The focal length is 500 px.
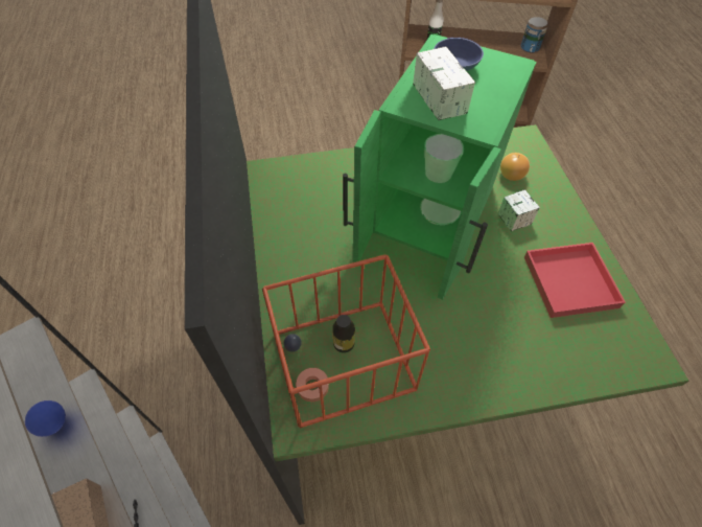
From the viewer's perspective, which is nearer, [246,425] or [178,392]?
[246,425]

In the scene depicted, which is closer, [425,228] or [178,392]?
[425,228]

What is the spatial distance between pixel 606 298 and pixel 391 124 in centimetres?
65.9

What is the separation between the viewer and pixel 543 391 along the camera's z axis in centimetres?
105.8

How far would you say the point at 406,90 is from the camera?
3.339 ft

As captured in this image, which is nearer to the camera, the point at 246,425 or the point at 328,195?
the point at 246,425

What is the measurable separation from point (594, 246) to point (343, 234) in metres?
0.63

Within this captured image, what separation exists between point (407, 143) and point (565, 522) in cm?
139.3

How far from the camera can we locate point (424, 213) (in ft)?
4.29

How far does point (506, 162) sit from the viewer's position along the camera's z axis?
1370mm

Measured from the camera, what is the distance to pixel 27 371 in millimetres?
1032

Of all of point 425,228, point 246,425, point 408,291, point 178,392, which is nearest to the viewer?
point 246,425

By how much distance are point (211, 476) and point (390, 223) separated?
1143mm

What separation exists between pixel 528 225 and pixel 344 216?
20.31 inches

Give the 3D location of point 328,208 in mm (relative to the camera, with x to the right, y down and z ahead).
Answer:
(-61, -150, 1347)

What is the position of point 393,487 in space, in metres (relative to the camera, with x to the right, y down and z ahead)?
(0.149, 0.786, 1.741)

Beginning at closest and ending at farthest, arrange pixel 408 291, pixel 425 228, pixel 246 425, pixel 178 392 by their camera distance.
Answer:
pixel 246 425 < pixel 408 291 < pixel 425 228 < pixel 178 392

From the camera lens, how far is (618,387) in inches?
41.92

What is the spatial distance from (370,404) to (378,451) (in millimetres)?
876

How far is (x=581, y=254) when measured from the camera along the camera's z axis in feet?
4.14

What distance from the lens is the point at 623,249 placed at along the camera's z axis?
7.683ft

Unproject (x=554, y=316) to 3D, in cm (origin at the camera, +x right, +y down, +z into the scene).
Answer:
(47.2, 12.2, 115.5)

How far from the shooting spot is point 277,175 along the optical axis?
1.42 metres
